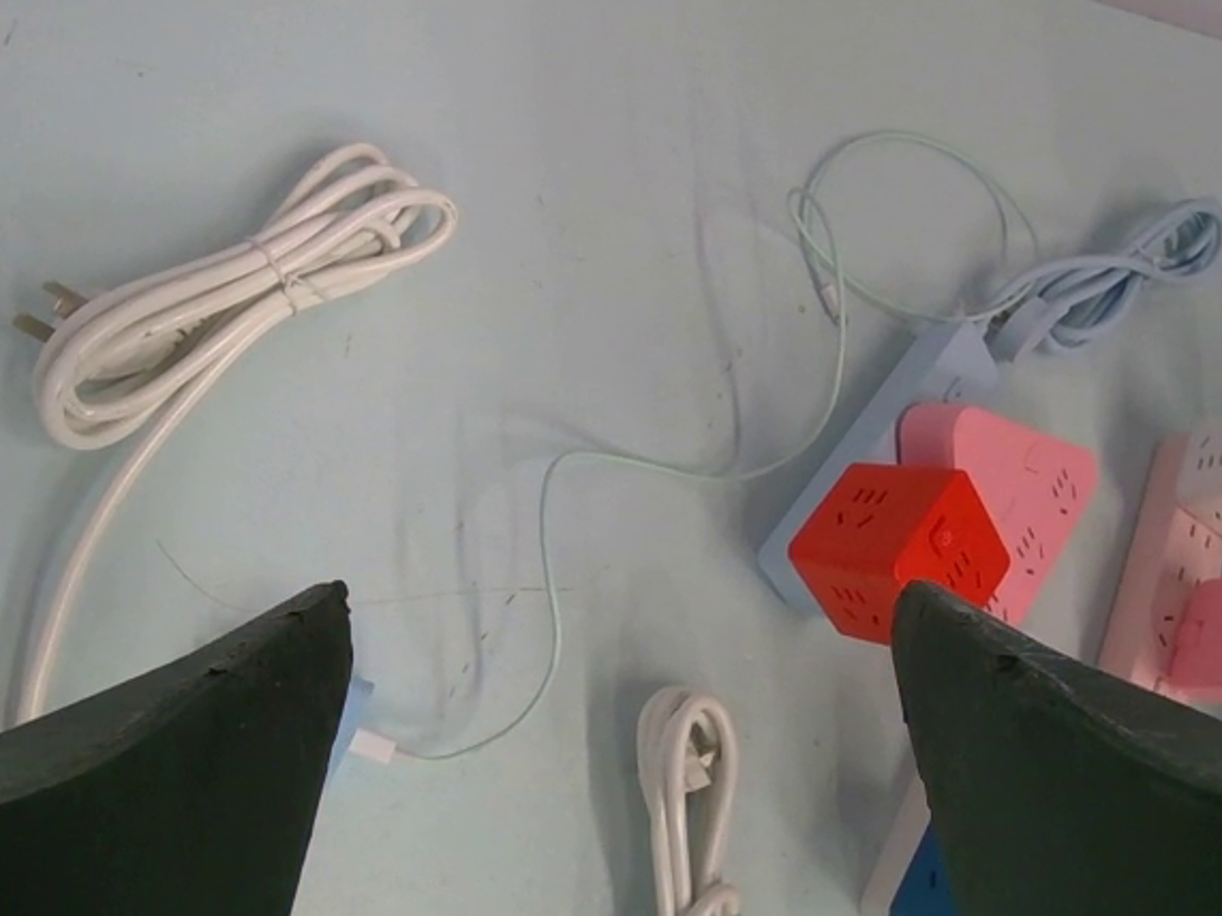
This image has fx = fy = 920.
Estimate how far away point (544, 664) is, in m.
0.395
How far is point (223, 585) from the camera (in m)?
0.355
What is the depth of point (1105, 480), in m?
0.537
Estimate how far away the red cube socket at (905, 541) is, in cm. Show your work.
Physical size ≈ 7.9 cm
Edge pixels: (810, 589), (980, 504)
Size in pixels = sqrt((980 - 810)^2 + (589 - 504)^2) = 190 px
Depth = focal length * physical size / size in pixels = 920 * 7.9 / 190 = 38.3 cm
